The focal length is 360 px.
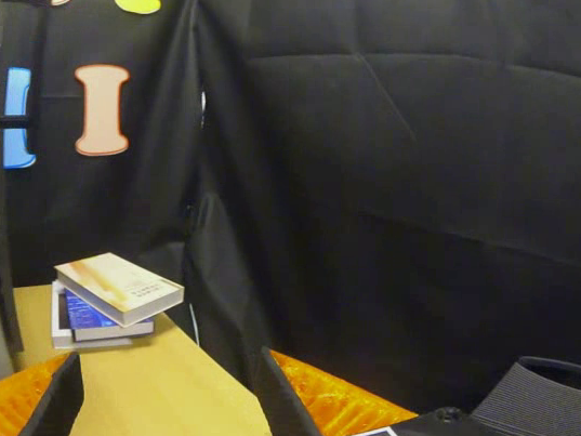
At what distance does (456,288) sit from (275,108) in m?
0.601

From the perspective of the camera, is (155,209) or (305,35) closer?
(305,35)

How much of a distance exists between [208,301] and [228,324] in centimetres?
10.6

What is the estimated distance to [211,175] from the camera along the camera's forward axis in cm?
101.9

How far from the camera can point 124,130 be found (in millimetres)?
856

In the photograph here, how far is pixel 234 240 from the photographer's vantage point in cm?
100.7

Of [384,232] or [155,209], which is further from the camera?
[155,209]

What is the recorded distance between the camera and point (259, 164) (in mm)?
875

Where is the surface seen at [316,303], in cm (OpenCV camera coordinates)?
(7.4, 23.6, 83.4)

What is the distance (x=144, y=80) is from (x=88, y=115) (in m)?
0.225

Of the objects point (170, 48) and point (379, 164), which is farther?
point (170, 48)

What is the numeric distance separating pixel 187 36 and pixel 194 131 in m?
0.366

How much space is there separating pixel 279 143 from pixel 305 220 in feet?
0.702

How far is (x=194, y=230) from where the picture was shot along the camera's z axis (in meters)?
1.056

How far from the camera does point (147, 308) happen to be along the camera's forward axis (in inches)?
24.30

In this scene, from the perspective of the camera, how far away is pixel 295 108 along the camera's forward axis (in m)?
0.757

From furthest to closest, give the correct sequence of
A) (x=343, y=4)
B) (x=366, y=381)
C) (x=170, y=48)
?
(x=170, y=48), (x=366, y=381), (x=343, y=4)

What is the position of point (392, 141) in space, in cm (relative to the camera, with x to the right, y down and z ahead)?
(21.4, -16.7, 65.9)

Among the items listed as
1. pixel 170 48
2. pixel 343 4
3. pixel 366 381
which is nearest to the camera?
pixel 343 4

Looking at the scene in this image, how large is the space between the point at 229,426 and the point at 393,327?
420mm

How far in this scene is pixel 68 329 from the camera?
531mm

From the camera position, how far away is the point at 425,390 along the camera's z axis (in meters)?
0.676

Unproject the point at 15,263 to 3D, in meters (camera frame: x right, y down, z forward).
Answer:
(-0.700, 0.144, 0.673)
